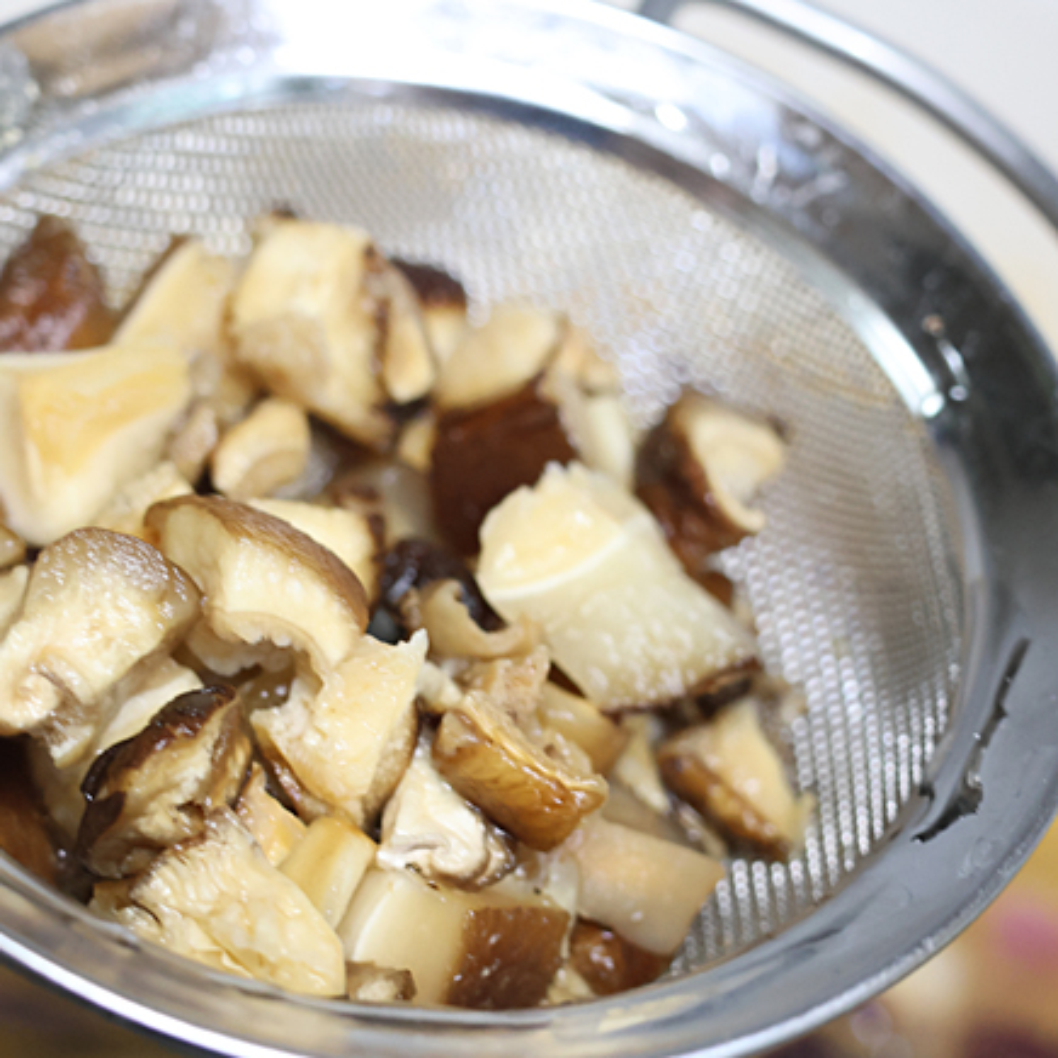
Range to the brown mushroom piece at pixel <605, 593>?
21.5 cm
